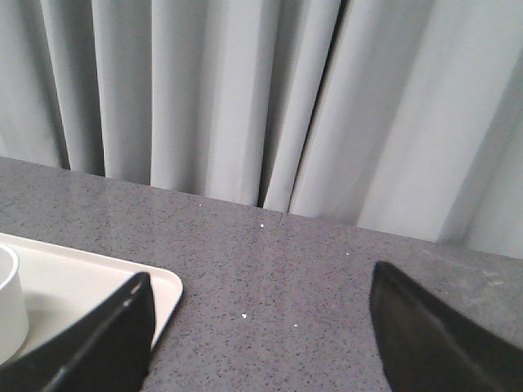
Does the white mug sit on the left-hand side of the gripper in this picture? Yep
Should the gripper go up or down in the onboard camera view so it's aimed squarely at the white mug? down
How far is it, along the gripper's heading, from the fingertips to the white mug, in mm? 197
